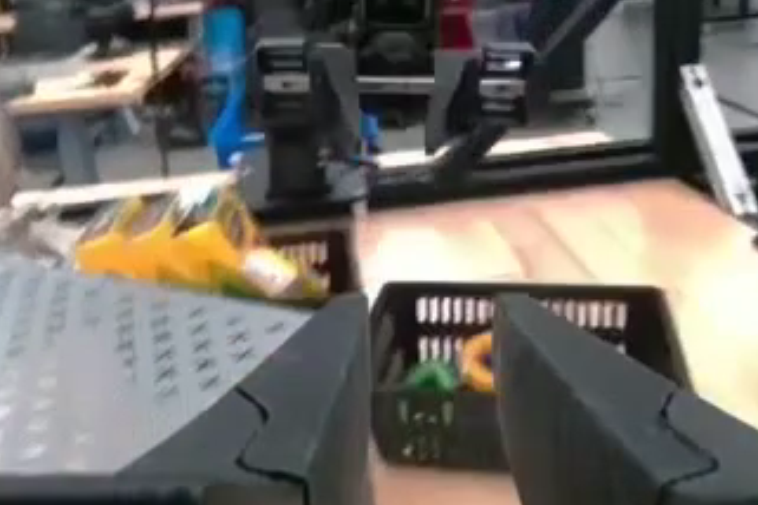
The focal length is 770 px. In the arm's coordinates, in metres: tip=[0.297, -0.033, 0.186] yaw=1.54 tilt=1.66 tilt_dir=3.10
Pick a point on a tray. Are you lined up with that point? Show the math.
Tray: at (442, 433)
Going straight down, the gripper lands: below the picture
Gap right in the picture ≈ 0.008 m
Gap up in the picture ≈ 0.210 m
Picture right, in the arm's axes = (cos(yaw), sin(yaw)) = (cos(1.54), sin(1.54)) = (0.031, 1.000)
Picture up, in the arm's axes = (-sin(yaw), cos(yaw)) = (-1.000, 0.031)
Move = gap right · picture right + gap up · picture up = 0.008 · (0.031, 1.000) + 0.210 · (-1.000, 0.031) = (-0.210, 0.015) m
Target = tip + move = (0.297, -0.033) + (-0.210, 0.015) = (0.087, -0.018) m
Length of the move = √((-0.210)² + 0.015²) = 0.211 m
Lined up (within 0.02 m)? 0.211 ≥ 0.02, so no
